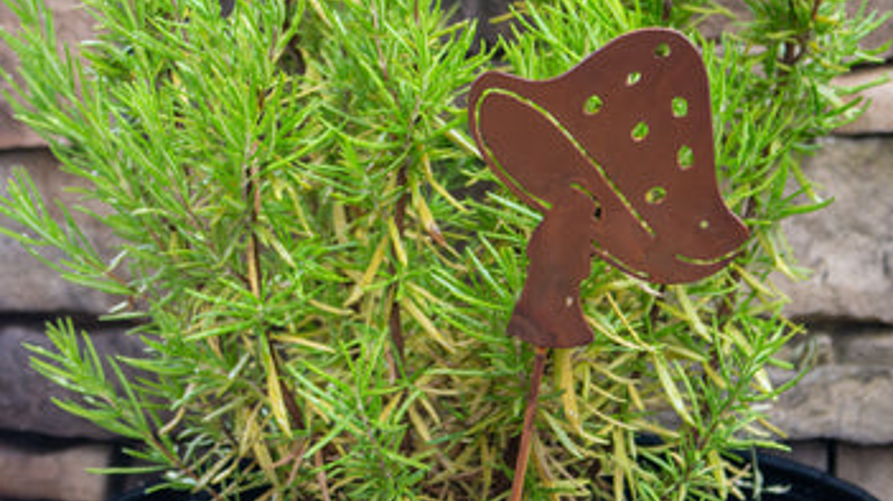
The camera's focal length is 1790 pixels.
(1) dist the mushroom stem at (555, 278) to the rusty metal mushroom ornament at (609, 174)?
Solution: approx. 5.0 cm
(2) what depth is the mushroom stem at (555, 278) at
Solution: approx. 75.7 cm
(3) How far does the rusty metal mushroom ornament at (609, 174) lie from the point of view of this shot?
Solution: approx. 76.1 cm
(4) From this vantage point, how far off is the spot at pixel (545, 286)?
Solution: approx. 75.8 cm
